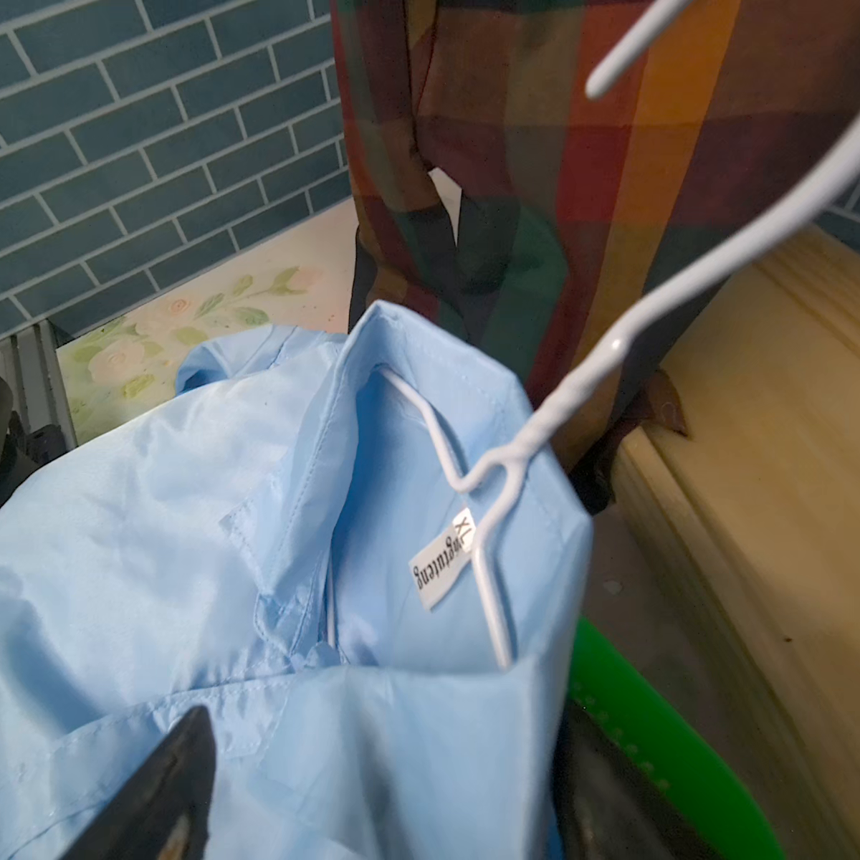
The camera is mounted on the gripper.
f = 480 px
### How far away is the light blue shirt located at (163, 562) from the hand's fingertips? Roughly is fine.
15 cm

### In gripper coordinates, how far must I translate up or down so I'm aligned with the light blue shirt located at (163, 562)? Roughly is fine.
down 5 cm

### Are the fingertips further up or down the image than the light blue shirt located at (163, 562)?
down

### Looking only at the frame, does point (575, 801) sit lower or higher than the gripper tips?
lower

